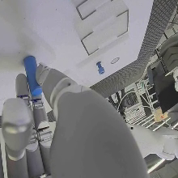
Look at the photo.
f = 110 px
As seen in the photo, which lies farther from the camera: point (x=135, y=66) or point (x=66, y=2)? point (x=135, y=66)
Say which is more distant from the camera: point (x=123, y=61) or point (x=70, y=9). point (x=123, y=61)
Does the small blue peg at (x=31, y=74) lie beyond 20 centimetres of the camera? no
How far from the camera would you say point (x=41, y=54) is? 14.3 centimetres
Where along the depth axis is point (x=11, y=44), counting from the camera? 10.3 centimetres
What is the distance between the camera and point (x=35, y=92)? 11.6 centimetres
